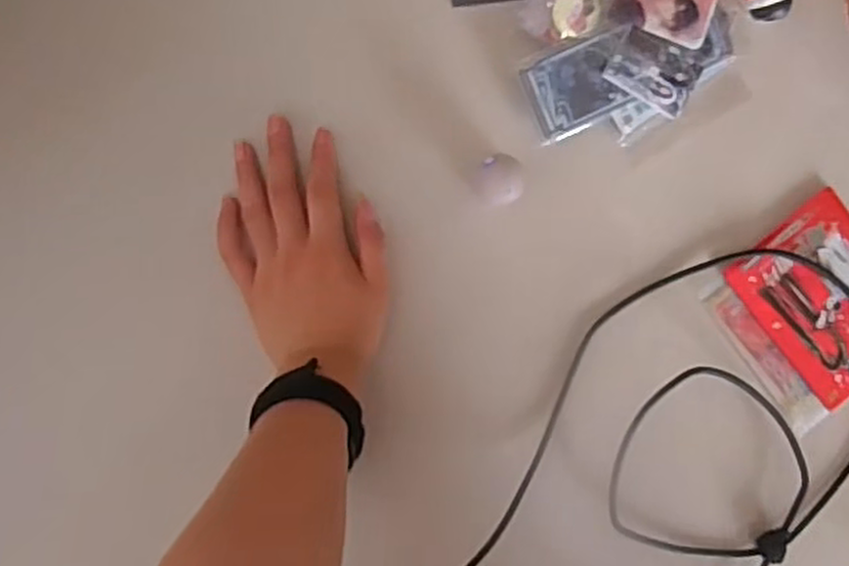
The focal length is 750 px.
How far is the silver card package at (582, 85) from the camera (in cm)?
49.6
